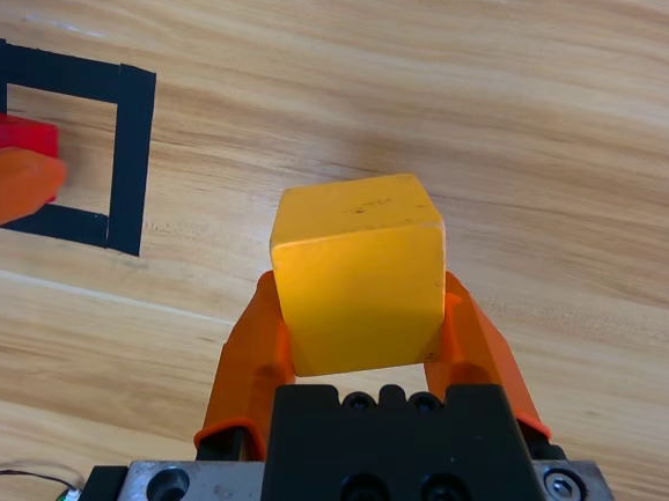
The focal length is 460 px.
Operator: Find the depth of pixel (233, 272).
A. 10.4 inches
B. 6.5 inches
C. 4.1 inches
D. 16.6 inches
Robot: A
Operator: Check which of pixel (183, 341) and pixel (336, 226) is farther from the camera.
A. pixel (183, 341)
B. pixel (336, 226)
Robot: A
Operator: Which is farther away in this picture, pixel (602, 356) or pixel (401, 457)?
A. pixel (401, 457)
B. pixel (602, 356)
Robot: B
Operator: please estimate depth for pixel (14, 487)
A. 12.4 inches
B. 25.8 inches
C. 5.9 inches
Robot: A
Operator: Work out how far pixel (233, 272) is from pixel (336, 226).
A. 13.2 inches
B. 6.4 inches
C. 56.2 inches
D. 27.2 inches
Robot: B
